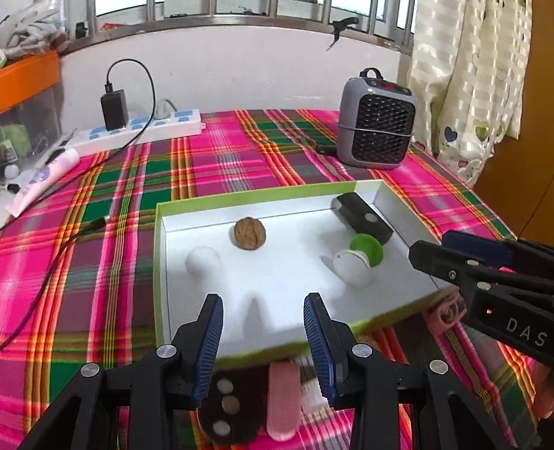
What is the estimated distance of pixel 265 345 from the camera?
0.545 ft

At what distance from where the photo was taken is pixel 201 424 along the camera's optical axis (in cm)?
10.5

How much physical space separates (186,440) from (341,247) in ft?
0.675

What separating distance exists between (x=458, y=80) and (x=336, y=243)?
71.8 cm

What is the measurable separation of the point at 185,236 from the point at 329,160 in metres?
0.241

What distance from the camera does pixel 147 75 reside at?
466mm

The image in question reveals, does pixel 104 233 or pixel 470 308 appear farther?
pixel 104 233

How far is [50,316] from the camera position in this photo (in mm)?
150

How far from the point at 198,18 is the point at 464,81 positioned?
72.3cm

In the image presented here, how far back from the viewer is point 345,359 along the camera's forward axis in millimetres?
73

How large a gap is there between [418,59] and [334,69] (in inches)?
10.39

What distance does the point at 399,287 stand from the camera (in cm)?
21.3

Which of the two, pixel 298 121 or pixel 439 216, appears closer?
pixel 439 216

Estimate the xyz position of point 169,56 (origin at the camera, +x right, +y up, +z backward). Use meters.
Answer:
(-0.230, 0.376, -0.457)

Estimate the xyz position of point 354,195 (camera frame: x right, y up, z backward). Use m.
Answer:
(0.082, 0.031, -0.269)

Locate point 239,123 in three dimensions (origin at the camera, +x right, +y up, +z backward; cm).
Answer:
(-6.9, 19.0, -46.3)

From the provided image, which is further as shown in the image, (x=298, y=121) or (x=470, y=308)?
(x=298, y=121)

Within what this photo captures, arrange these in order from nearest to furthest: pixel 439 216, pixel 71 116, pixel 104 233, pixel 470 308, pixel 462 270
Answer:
pixel 470 308, pixel 462 270, pixel 104 233, pixel 439 216, pixel 71 116

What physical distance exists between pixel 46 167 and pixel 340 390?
0.438m

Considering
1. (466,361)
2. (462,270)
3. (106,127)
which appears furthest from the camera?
(106,127)

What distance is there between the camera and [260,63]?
534mm

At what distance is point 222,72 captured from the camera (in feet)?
1.711

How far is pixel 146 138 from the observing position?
38.1 cm
